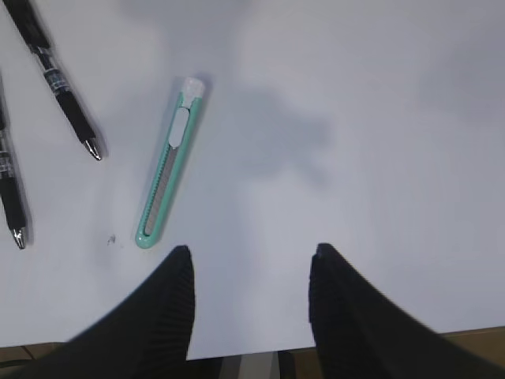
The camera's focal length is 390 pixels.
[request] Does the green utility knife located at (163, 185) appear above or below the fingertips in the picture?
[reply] Above.
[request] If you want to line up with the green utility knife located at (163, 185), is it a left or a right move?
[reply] Left.
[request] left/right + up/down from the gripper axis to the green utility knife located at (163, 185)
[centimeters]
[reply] Left: 6.0 cm, down: 5.0 cm.
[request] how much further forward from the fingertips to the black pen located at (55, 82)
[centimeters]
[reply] 18.7 cm.
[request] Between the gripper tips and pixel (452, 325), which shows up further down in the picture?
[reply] Pixel (452, 325).
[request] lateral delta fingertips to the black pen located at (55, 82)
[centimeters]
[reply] Left: 13.6 cm.
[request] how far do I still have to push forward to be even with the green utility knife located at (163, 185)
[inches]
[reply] 6.0 in.
